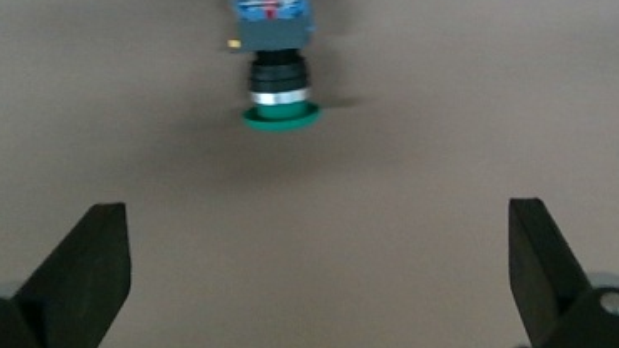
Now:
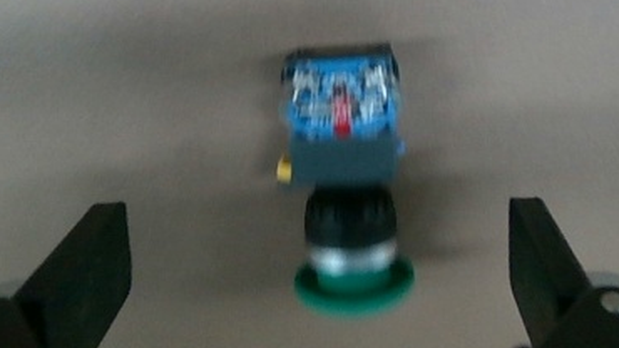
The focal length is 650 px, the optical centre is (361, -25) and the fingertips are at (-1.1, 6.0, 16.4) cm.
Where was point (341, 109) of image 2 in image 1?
[270, 2]
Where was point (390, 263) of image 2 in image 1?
[306, 103]
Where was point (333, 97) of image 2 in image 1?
out of view
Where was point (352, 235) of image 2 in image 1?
[279, 82]
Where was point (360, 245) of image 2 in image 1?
[285, 90]
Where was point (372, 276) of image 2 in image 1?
[293, 108]
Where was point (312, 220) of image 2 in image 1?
[252, 74]
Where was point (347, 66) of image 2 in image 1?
out of view
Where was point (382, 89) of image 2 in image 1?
out of view
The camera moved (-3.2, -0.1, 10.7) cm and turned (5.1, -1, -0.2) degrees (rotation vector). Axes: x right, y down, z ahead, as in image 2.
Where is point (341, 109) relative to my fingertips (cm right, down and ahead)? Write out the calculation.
Same point in image 1: (270, 2)
Lens distortion: small
Without the rotation = (270, 2) rotated by (-5.1, 1, 0.2) degrees = (281, 60)
Parallax in x = 281 - 341 = -60 px
Pixels from centre = 281 - 361 = -80 px
Depth = (focal length * move right - pixels from centre * move ahead) / parallax = (650 * (-3.2) - (-80) * 10.7) / (-60) = (-2080 - (-856)) / (-60) = -1224 / (-60) = 20.4 cm
Right of the camera = (x - centre x) * depth / focal length = (341 - 361) * 20.4 / 650 = -0.6 cm
Down from the camera = (y - centre y) * depth / focal length = (109 - (-25)) * 20.4 / 650 = 4.2 cm
Offset = (right, down, depth) - fingertips = (-0.6, 4.2, 20.4) - (-1.1, 6.0, 16.4) = (0.5, -1.8, 4.0) cm
Between the fingers? no
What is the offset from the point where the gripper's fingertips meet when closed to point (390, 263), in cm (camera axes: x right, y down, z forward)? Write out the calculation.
Same point in image 1: (306, 103)
Lens distortion: small
Without the rotation = (306, 103) rotated by (-5.1, 1, 0.2) degrees = (316, 164)
Parallax in y = 164 - 263 = -99 px
Pixels from centre = 164 - (-25) = 189 px
Depth = (focal length * move down - pixels from centre * move ahead) / parallax = (650 * (-0.1) - 189 * 10.7) / (-99) = (-65 - 2022.3) / (-99) = -2087.3 / (-99) = 21.1 cm
Right of the camera = (x - centre x) * depth / focal length = (390 - 361) * 21.1 / 650 = 0.9 cm
Down from the camera = (y - centre y) * depth / focal length = (263 - (-25)) * 21.1 / 650 = 9.3 cm
Offset = (right, down, depth) - fingertips = (0.9, 9.3, 21.1) - (-1.1, 6.0, 16.4) = (2.0, 3.3, 4.7) cm
Between the fingers? no
